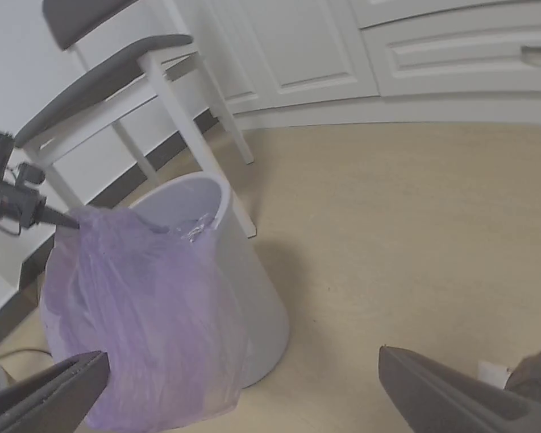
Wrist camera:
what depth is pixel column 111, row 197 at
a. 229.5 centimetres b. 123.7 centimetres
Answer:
b
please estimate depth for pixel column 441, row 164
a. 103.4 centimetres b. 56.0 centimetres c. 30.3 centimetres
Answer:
b
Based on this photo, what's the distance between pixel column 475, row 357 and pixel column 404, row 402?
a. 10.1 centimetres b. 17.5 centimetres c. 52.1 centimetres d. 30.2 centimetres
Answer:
d
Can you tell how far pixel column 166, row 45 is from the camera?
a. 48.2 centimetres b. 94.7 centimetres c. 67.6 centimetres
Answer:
a
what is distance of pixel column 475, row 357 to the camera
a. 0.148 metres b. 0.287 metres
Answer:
b
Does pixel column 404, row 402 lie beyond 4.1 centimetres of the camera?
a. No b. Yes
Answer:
b
